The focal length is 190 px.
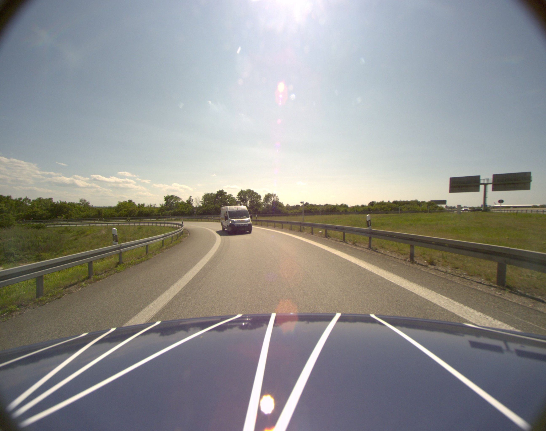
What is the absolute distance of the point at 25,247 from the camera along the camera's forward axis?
3146cm

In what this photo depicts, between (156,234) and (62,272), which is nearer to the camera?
(62,272)

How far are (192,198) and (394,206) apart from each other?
71130mm

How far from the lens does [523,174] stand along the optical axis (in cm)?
4558

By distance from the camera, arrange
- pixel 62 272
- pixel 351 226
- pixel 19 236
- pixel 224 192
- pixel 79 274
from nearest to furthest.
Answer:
pixel 62 272 < pixel 79 274 < pixel 351 226 < pixel 19 236 < pixel 224 192

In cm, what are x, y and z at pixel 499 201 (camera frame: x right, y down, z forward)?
(4561, -327, 3883)

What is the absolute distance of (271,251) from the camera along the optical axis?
28.1 ft

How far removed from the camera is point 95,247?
30360mm

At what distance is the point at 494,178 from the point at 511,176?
113 inches

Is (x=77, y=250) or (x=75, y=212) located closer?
(x=77, y=250)

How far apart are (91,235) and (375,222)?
164 ft

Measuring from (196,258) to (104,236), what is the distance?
40.5m

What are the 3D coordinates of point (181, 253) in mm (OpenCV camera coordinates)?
(-4490, 1744, 9254)

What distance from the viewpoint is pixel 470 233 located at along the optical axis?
10799 mm

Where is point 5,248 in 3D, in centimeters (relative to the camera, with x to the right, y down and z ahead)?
(-4183, 479, 2987)

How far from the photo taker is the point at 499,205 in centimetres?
3878

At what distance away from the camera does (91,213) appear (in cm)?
7173

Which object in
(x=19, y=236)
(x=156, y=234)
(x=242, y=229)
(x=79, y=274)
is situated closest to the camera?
(x=79, y=274)

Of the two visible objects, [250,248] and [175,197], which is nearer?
[250,248]

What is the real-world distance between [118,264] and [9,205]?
363 ft

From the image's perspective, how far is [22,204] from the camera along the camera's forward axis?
2951 inches

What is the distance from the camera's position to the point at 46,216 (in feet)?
222

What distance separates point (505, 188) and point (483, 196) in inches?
180
